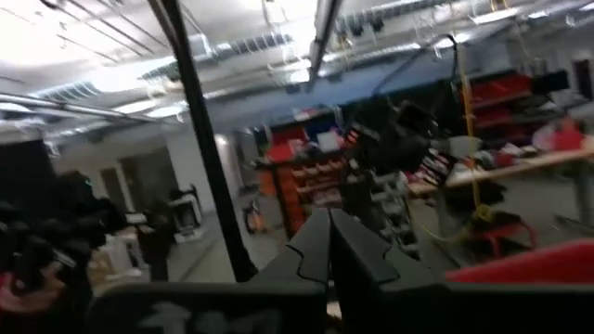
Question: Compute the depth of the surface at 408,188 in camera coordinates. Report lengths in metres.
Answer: 2.40 m.

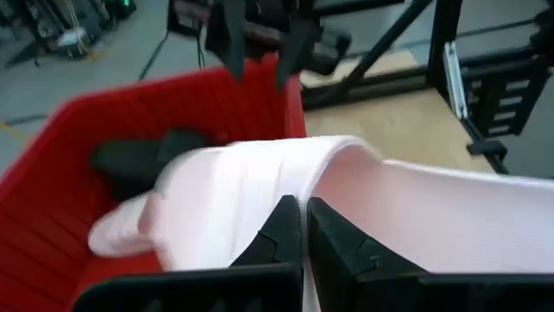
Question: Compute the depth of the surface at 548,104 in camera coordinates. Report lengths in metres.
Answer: 1.78 m.

